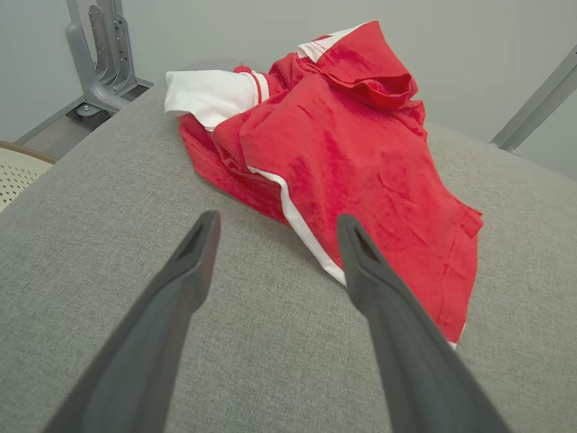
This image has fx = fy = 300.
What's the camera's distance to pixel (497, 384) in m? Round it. The camera is 0.20 m from pixel (497, 384).
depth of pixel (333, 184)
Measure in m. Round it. 0.20 m or so.
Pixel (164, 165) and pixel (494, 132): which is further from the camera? Pixel (494, 132) is the farther one.
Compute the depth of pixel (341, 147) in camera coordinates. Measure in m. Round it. That's 0.21 m.
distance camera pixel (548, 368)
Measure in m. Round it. Close to 0.21 m.
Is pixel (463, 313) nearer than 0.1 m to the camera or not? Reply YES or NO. NO
